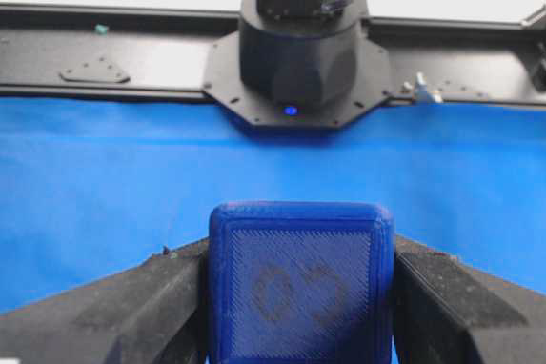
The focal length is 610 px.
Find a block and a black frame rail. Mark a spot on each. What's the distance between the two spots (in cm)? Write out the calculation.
Block: pixel (300, 291), depth ~ 13.0 cm
Black frame rail: pixel (115, 57), depth ~ 70.1 cm
Difference across the image ~ 29.5 cm
Depth difference = 70.1 - 13.0 = 57.1 cm
Distance = sqrt(difference across the image**2 + depth difference**2) = sqrt(29.5**2 + 57.1**2) = 64.3 cm
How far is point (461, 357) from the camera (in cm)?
10.1
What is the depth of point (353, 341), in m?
0.131
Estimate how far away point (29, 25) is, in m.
0.740
